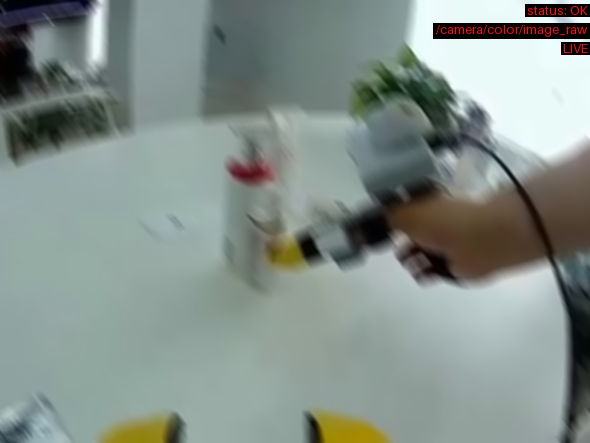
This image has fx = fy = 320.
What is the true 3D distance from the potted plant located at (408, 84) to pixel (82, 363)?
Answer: 40.4 inches
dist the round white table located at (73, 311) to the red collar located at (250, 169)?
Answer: 9.3 inches
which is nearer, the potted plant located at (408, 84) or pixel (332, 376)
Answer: Pixel (332, 376)
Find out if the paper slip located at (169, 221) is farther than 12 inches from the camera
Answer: Yes
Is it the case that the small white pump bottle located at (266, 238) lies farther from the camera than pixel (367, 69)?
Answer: No
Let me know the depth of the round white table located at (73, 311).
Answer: 10.4 inches
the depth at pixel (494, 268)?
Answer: 8.3 inches
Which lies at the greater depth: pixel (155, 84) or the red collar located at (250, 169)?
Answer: Pixel (155, 84)
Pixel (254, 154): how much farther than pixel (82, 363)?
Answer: 3.8 inches
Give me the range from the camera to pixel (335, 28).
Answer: 94.5 inches
